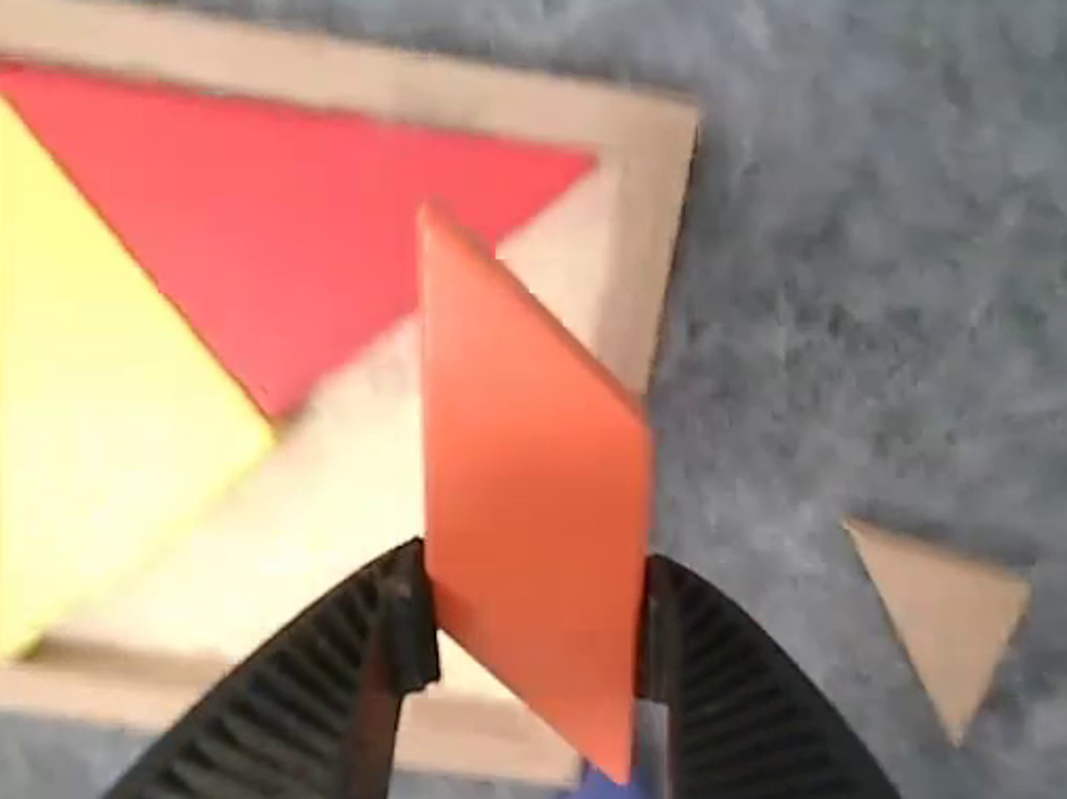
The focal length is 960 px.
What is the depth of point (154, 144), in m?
0.156
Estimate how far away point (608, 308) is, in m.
0.164
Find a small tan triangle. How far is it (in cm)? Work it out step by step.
Pixel: (941, 606)
Endpoints: (895, 635), (1015, 574)
Apparent span = √((1015 − 895)² + (635 − 574)²) = 135 px
True span ≈ 2.3 cm
Depth = focal length × true span / apparent span = 960 × 2.3 / 135 = 16.4 cm
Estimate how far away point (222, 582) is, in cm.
17.7
